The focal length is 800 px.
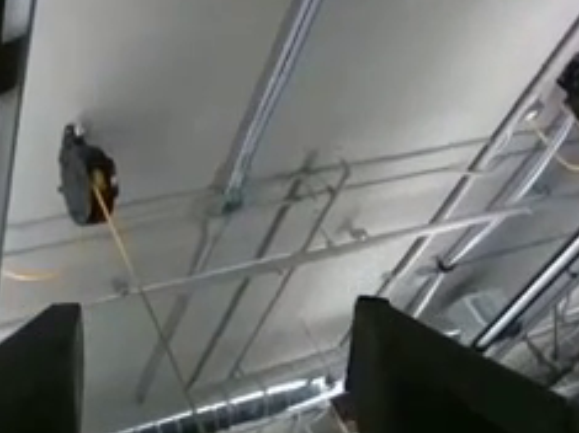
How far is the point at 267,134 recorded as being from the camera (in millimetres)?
2931

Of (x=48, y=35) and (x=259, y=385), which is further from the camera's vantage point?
(x=259, y=385)

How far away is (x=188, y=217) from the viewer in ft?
10.14

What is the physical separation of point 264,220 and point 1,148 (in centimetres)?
196.8

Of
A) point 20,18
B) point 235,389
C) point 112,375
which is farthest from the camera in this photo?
point 235,389

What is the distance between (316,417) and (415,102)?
2.49m

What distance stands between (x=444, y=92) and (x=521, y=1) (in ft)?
1.39

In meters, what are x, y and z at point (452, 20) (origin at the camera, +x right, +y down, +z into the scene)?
(0.550, -0.691, 2.942)

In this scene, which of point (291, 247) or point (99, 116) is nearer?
point (99, 116)

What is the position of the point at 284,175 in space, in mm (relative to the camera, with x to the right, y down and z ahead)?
(-35, -160, 3181)

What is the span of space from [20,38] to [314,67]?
63.03 inches

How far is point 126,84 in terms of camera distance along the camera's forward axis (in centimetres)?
242.2

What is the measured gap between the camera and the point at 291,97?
2.84m

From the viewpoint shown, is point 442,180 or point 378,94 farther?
point 442,180

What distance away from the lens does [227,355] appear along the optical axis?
4.12m

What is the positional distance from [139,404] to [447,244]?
5.836ft

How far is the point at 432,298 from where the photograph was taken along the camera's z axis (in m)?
4.79

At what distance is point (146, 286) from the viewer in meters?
3.27

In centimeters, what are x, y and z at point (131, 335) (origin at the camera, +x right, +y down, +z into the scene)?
(-70.9, 53.2, 349.3)

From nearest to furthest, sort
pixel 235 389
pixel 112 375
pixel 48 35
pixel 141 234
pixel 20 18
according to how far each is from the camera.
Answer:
pixel 20 18 < pixel 48 35 < pixel 141 234 < pixel 112 375 < pixel 235 389

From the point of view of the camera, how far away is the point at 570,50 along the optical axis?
339.3 cm

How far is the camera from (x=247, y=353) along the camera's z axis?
4.20 m

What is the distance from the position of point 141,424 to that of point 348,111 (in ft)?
6.83
